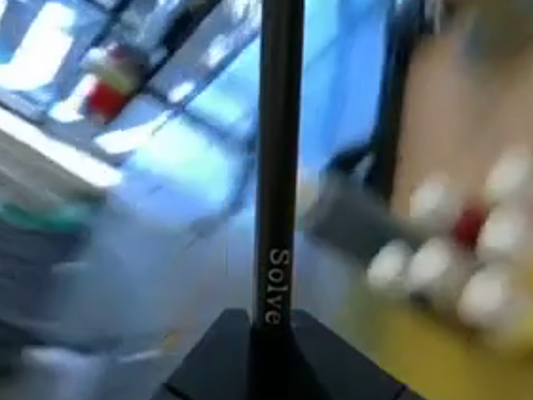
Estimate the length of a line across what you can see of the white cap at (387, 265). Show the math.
Actual size: about 3.5 cm
Edges: (382, 293), (393, 241)
Size in the image = sqrt((393 - 382)^2 + (293 - 241)^2) = 53 px
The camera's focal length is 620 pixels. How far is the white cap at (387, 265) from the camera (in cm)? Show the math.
Distance from the camera = focal length * actual size / size in the image = 620 * 3.5 / 53 = 40.9 cm
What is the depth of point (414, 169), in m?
0.59
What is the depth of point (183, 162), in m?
4.02
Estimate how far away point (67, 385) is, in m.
3.31
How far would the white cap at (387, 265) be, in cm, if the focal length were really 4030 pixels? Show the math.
Distance from the camera = focal length * actual size / size in the image = 4030 * 3.5 / 53 = 266.1 cm
